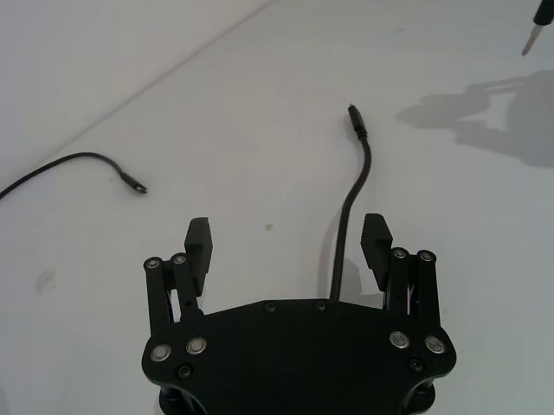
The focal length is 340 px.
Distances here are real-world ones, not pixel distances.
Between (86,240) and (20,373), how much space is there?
0.12 meters

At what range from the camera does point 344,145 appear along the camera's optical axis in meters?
0.32

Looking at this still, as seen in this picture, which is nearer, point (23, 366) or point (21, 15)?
point (23, 366)

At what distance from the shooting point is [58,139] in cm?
41.4

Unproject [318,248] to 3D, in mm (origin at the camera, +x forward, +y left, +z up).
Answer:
(259, -32, -30)

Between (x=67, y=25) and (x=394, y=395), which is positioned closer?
(x=394, y=395)

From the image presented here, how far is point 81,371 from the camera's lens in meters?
0.23

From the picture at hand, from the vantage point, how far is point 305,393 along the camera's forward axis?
9.2 centimetres

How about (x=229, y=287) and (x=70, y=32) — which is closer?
(x=229, y=287)

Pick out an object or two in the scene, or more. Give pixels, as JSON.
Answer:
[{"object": "data cable", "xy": [345, 213]}]

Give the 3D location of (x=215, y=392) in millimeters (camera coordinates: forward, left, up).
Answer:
(93, 17, -50)

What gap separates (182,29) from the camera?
1.620 feet

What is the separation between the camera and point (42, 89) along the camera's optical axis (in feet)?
1.26

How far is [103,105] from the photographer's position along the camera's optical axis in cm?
44.3

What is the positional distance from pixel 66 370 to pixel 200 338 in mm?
185

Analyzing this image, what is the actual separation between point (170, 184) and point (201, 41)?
29.8cm

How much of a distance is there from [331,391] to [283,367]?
0.01 meters

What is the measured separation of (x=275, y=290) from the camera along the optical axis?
0.805ft
